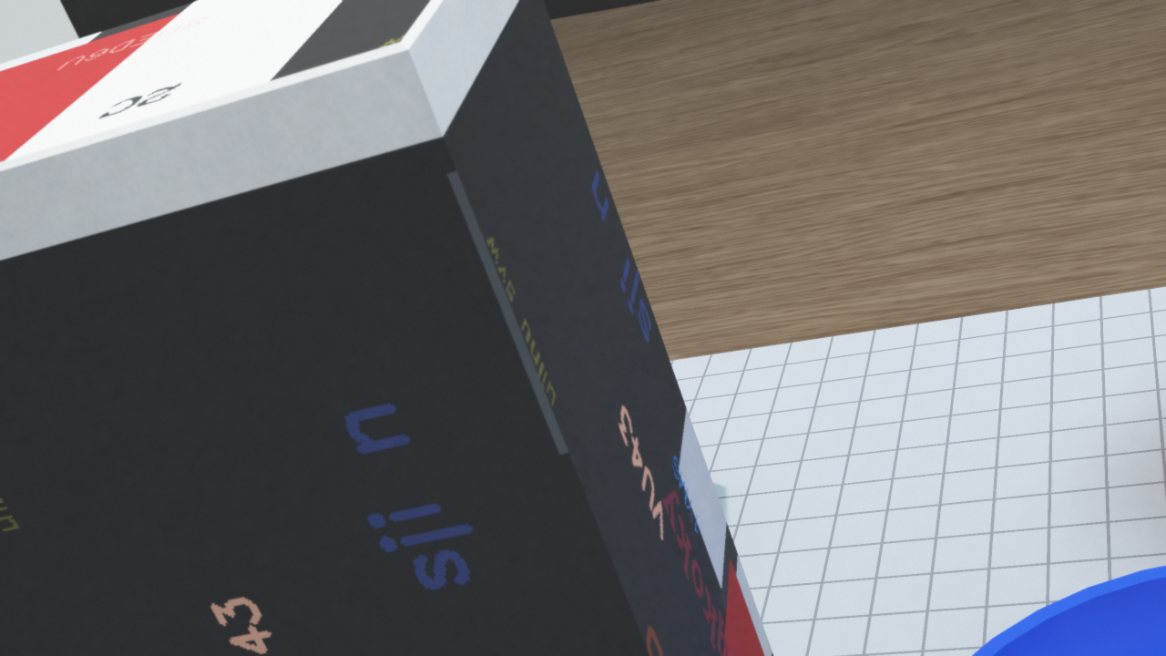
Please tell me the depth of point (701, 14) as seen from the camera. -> 149.3 inches
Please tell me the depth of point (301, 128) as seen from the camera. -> 6.6 inches
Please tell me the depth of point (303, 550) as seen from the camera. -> 7.8 inches
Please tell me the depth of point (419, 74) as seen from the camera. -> 6.4 inches
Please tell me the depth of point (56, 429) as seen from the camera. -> 7.6 inches
